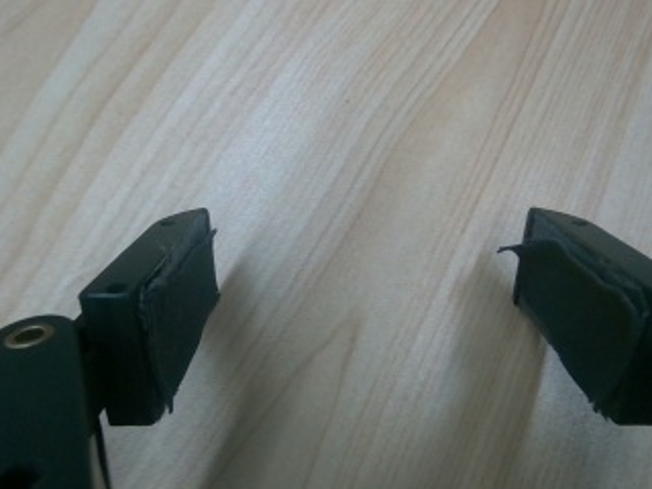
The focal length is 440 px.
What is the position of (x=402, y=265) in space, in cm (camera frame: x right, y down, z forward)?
(1.9, 0.5, 10.8)

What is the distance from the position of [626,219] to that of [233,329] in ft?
0.33

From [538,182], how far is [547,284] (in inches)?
1.68

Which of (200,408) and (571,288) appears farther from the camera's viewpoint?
(200,408)

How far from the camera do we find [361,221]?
0.368 feet

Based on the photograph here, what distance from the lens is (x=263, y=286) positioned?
0.11 m

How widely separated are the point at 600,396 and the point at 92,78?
14.9 cm

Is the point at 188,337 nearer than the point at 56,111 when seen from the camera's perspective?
Yes

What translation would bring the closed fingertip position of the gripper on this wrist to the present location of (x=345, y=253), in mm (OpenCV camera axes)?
(-7, 0, -2)

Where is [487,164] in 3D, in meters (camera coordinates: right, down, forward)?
(0.043, -0.021, 0.117)

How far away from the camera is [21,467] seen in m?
0.05

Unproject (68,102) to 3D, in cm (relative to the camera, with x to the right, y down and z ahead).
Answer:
(-7.5, -4.1, 12.9)

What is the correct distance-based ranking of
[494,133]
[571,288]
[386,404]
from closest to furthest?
[571,288], [386,404], [494,133]

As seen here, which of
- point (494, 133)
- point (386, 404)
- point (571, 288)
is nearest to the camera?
point (571, 288)

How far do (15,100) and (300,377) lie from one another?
0.379ft

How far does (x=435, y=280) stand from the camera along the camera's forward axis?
0.348 ft

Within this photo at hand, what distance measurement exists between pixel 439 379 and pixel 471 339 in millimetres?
12

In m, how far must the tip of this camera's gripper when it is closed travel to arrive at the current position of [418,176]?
0.02

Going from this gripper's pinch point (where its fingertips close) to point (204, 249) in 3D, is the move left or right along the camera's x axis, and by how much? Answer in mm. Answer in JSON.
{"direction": "left", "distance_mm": 36}

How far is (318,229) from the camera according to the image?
0.11 metres

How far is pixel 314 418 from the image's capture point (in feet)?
0.32

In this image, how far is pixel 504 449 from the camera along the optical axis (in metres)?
0.09

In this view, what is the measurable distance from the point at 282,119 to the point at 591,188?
0.279 feet

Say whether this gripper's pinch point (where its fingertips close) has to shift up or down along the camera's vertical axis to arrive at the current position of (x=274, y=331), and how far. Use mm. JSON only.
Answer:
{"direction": "down", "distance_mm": 18}

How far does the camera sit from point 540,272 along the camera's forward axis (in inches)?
3.30

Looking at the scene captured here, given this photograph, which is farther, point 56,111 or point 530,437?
point 56,111

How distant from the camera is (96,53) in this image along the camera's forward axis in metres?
0.14
